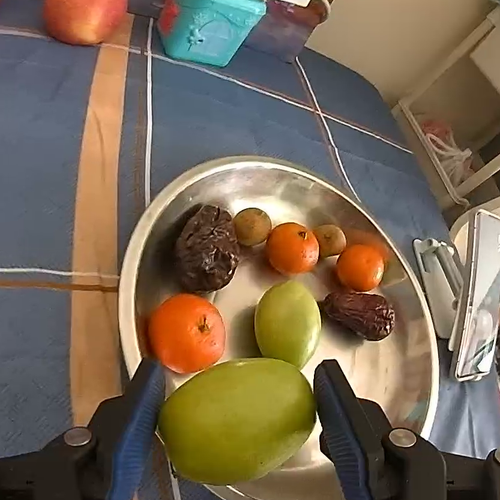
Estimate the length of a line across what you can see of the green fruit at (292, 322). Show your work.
Real span ≈ 3.8 cm
Edges: (256, 311), (320, 331)
Span in the image = √((320 - 256)² + (331 - 311)²) = 67 px
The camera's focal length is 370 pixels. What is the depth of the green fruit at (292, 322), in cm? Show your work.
Distance = focal length × real span / span in the image = 370 × 3.8 / 67 = 21.0 cm
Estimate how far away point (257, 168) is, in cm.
24.2
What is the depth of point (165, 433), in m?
0.100
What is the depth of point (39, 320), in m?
0.164
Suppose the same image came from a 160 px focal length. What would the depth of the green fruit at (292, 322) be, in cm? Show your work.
Distance = focal length × real span / span in the image = 160 × 3.8 / 67 = 9.1 cm
